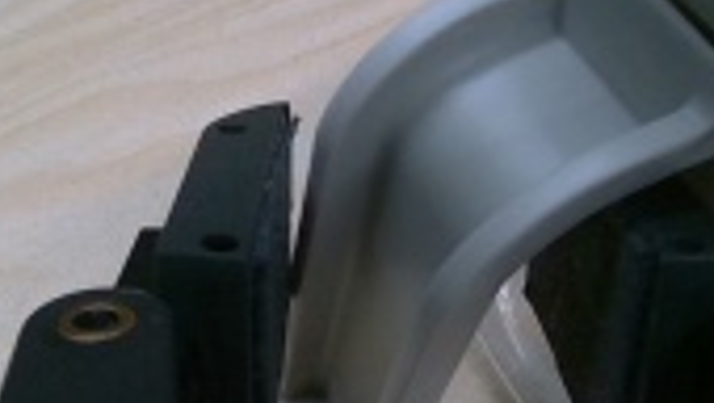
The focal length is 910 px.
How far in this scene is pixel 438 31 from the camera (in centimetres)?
8.4

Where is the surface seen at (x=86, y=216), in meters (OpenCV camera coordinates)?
(-0.050, 0.003, 0.167)

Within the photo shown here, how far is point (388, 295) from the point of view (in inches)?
3.77

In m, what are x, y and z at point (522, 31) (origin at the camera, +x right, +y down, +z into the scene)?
(0.016, -0.016, 0.087)

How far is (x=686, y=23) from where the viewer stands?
0.254ft

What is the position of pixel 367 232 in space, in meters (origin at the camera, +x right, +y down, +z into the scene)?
(0.001, 0.003, 0.094)

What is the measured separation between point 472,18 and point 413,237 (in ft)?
0.07

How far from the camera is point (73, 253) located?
0.16 metres

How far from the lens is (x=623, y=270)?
8.0 cm

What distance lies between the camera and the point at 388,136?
0.288ft

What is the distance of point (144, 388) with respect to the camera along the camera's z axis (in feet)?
0.22

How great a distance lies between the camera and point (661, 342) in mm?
80

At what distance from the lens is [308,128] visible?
7.23 inches
